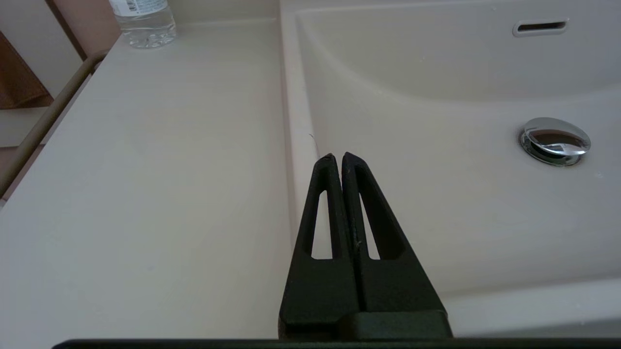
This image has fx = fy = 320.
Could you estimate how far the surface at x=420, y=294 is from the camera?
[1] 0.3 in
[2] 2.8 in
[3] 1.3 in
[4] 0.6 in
2
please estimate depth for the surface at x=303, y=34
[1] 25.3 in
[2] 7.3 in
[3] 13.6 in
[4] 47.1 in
3
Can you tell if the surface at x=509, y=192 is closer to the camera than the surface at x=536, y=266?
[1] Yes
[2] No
2
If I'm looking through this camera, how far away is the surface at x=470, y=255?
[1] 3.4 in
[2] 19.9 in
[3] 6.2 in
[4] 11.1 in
4
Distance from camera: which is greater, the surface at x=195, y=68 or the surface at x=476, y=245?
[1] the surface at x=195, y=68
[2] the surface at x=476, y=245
1
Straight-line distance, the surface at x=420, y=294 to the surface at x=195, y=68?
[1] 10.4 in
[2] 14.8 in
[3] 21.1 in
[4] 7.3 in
2
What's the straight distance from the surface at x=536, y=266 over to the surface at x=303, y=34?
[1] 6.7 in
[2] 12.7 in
2
